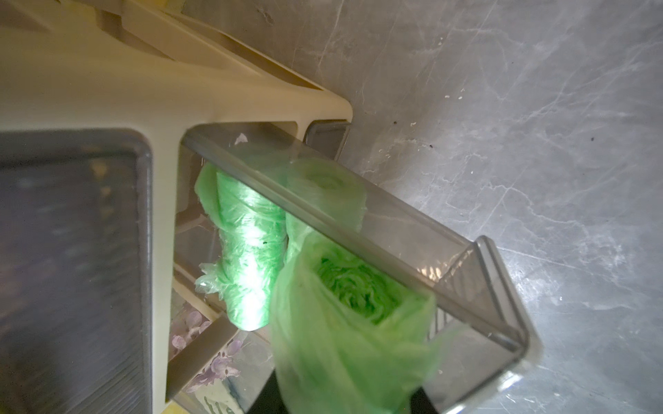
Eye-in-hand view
which is nearer, point (124, 69) or point (461, 212)
Format: JSON Answer: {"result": "point (124, 69)"}
which is nearer, point (511, 193) or point (129, 337)
Format: JSON Answer: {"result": "point (129, 337)"}
which is nearer, point (419, 375) or point (465, 147)
Format: JSON Answer: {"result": "point (419, 375)"}
the depth at point (116, 264), in cm? Round it. Format: JSON Answer: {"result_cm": 7}
